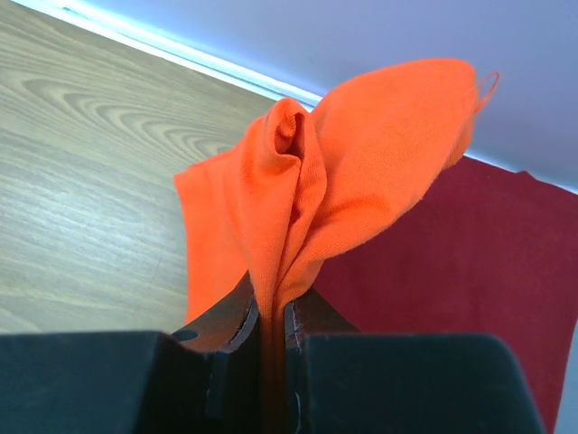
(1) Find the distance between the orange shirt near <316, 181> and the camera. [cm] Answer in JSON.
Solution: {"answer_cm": 11.0}
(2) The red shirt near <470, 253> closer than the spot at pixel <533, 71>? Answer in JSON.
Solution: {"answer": false}
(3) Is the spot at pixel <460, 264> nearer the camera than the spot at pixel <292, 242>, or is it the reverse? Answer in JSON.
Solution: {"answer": "spot at pixel <292, 242>"}
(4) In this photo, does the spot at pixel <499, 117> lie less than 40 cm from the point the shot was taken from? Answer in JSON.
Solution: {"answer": true}
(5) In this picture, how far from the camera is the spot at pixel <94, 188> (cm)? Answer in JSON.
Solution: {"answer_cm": 29.3}
